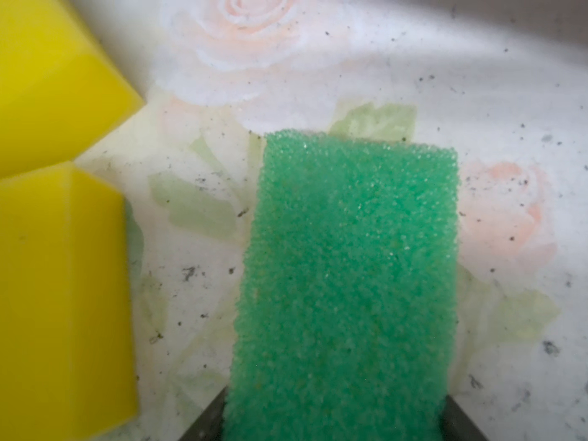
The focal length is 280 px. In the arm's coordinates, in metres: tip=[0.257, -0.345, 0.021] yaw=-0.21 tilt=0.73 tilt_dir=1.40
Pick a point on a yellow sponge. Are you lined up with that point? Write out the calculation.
Yellow sponge: at (37, 354)
Going straight down, the gripper lands at: (331, 400)
Gap right in the picture: about -0.087 m
Gap up in the picture: about 0.016 m
Picture right, in the arm's axes = (cos(yaw), sin(yaw)) = (cos(-0.21), sin(-0.21)) = (0.978, -0.208)
Picture up, in the arm's axes = (-sin(yaw), cos(yaw)) = (0.208, 0.978)
Move = gap right * picture right + gap up * picture up = -0.087 * (0.978, -0.208) + 0.016 * (0.208, 0.978) = (-0.082, 0.034) m
Goal = tip + move = (0.257, -0.345) + (-0.082, 0.034) = (0.175, -0.311) m
Length of the move = sqrt((-0.082)^2 + 0.034^2) = 0.089 m
Lined up (within 0.02 m)? 0.089 >= 0.02, so no
